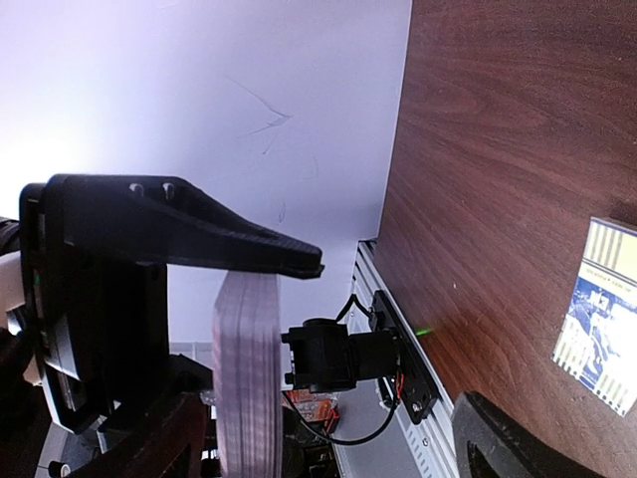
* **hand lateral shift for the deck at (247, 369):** left: 1.6 cm
